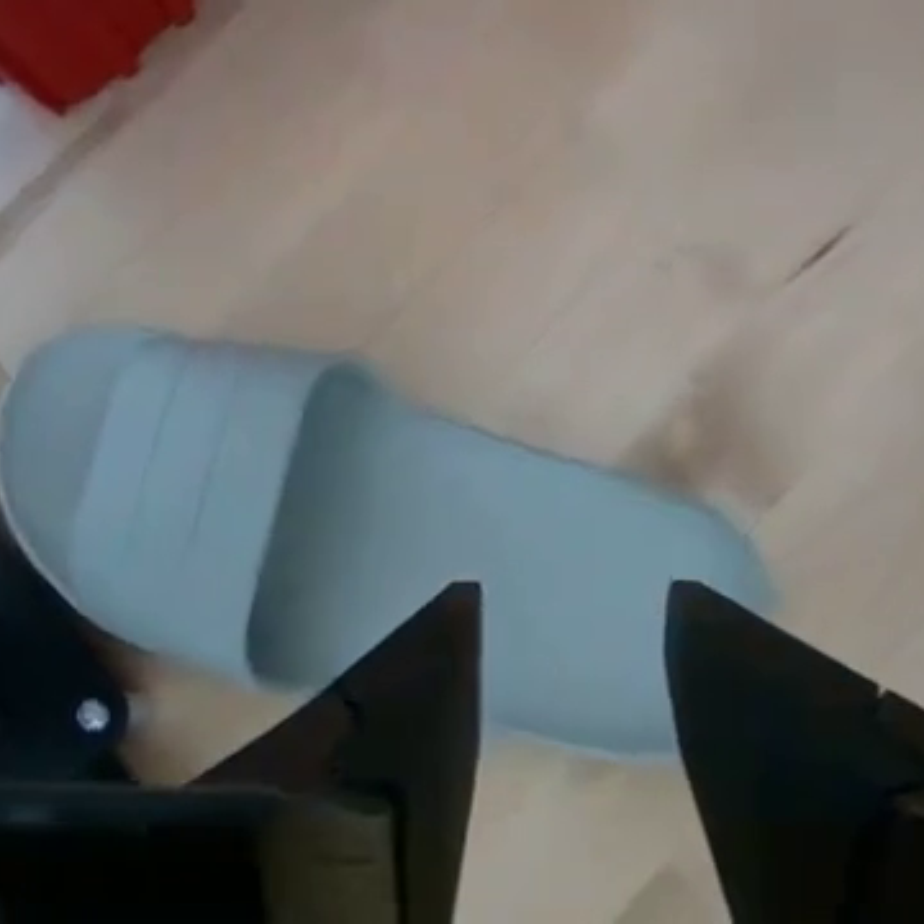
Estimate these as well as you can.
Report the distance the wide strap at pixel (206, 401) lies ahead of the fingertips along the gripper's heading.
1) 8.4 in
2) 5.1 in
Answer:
2) 5.1 in
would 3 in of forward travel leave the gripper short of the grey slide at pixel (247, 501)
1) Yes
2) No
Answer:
1) Yes
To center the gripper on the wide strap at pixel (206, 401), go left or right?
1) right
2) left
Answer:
2) left
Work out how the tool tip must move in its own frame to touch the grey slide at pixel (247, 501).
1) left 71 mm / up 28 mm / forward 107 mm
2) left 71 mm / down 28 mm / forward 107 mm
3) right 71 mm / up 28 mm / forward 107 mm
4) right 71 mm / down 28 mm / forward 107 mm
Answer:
2) left 71 mm / down 28 mm / forward 107 mm
